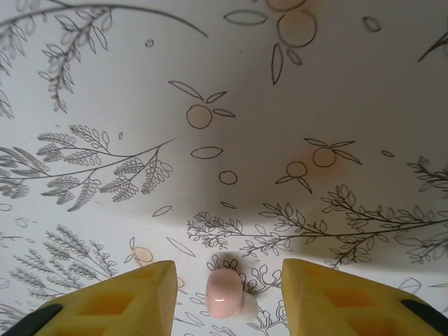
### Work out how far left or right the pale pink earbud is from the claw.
It's 0.1 centimetres left.

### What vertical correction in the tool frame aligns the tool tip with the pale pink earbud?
A correction of 1.9 centimetres down.

